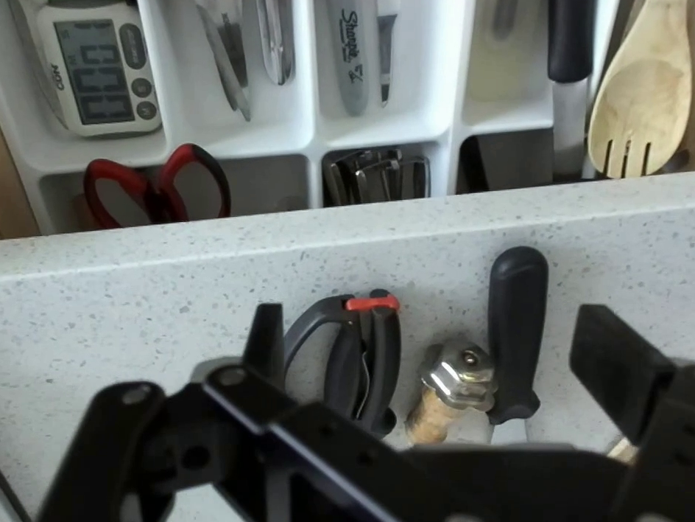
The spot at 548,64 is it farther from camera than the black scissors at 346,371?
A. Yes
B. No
A
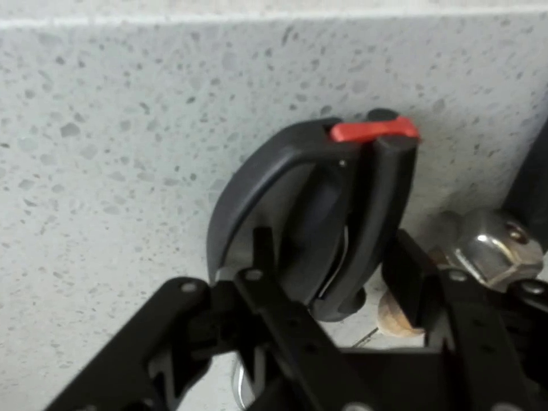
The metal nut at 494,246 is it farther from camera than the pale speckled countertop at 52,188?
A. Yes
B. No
A
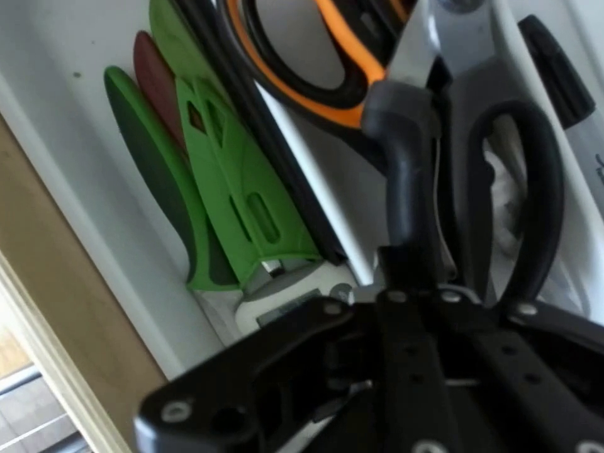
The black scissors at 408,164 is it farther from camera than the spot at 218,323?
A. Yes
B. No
B
